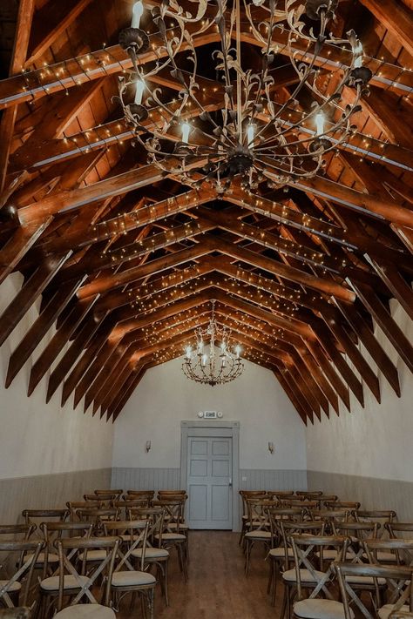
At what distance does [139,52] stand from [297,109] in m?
3.07

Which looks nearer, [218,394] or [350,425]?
[350,425]

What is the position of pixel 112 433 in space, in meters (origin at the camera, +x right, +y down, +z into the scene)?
(-2.39, 3.17, 12.59)

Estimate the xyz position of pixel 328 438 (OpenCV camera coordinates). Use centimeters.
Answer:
(266, 282, 1082)

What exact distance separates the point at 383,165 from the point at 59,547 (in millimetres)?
4698

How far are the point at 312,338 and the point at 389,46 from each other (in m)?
6.07

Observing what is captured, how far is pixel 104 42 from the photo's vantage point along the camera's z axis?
4.43m

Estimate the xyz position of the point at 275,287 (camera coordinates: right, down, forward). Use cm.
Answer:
(116, -36, 824)

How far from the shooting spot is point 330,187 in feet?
16.6

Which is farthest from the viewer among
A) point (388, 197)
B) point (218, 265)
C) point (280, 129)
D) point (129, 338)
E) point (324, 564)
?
point (129, 338)

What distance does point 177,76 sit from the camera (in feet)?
9.24

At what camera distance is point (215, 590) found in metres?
6.46

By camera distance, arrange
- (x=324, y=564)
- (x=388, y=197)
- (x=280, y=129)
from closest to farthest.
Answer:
(x=280, y=129) → (x=388, y=197) → (x=324, y=564)

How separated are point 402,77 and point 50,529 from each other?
488 cm

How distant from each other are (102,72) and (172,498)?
7015 millimetres

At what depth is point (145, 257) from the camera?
802 centimetres

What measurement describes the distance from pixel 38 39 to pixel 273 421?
10816 millimetres

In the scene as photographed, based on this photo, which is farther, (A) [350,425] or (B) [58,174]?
(A) [350,425]

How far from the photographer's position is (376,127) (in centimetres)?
488

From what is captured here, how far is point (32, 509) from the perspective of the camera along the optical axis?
6.61m

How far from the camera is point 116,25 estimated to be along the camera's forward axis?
4.43m

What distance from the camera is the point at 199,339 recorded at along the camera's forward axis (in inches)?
361

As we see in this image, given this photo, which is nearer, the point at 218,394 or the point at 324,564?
the point at 324,564
